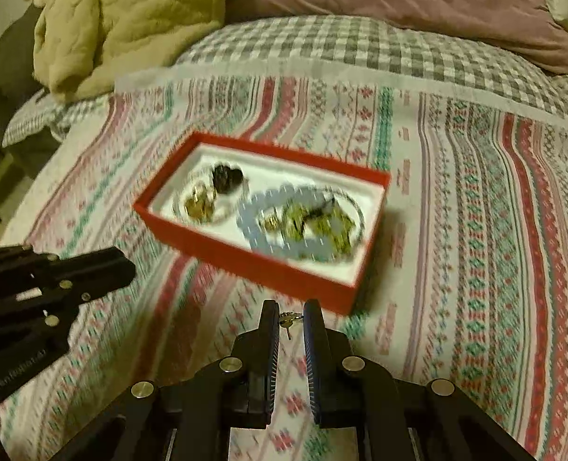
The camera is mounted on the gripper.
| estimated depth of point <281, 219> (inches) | 8 |
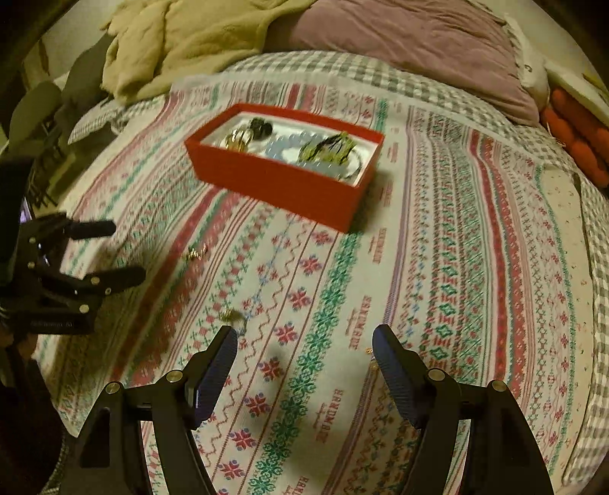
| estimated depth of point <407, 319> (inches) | 6 |
